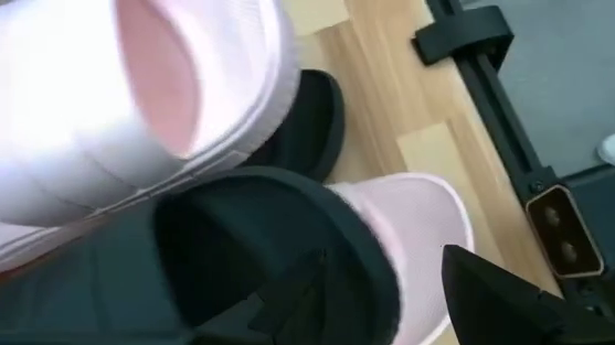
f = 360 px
the pink slide located at x=148, y=83 approach depth from the gripper tips: 4.3 cm.
TCP lateral offset to the pink slide located at x=148, y=83: 8.8 cm to the left.
